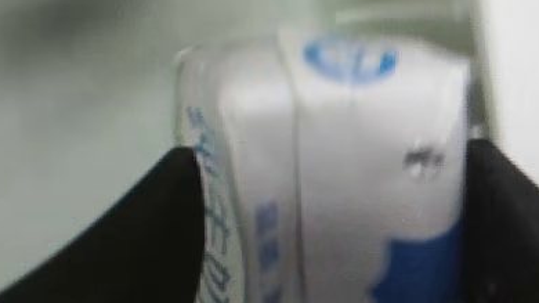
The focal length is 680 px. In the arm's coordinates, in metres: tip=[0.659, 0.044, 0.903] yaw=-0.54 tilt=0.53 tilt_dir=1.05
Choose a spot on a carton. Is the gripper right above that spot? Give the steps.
Carton: at (329, 210)
Going straight down, the gripper lands at: (332, 201)
Error right in the picture ≈ 0.000 m
Error up in the picture ≈ 0.001 m
Picture right, in the arm's axes = (cos(yaw), sin(yaw)) = (cos(-0.54), sin(-0.54)) = (0.858, -0.514)
Picture up, in the arm's axes = (-sin(yaw), cos(yaw)) = (0.514, 0.858)
Move = error right * picture right + error up * picture up = 0.000 * (0.858, -0.514) + 0.001 * (0.514, 0.858) = (0.001, 0.001) m
Goal = tip + move = (0.659, 0.044) + (0.001, 0.001) = (0.660, 0.045) m
Length of the move = sqrt(0.001^2 + 0.001^2) = 0.001 m
Lined up (within 0.02 m)? 0.001 < 0.02, so yes
